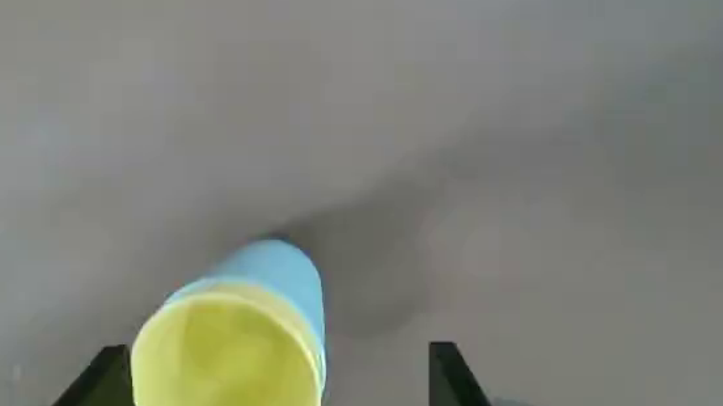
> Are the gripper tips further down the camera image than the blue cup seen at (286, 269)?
Yes
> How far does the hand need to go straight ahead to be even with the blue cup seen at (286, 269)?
0.083 m
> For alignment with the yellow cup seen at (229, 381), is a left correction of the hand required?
Yes
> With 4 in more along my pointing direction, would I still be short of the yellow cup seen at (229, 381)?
No
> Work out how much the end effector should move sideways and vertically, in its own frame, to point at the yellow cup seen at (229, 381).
Left: 0.026 m, then down: 0.041 m
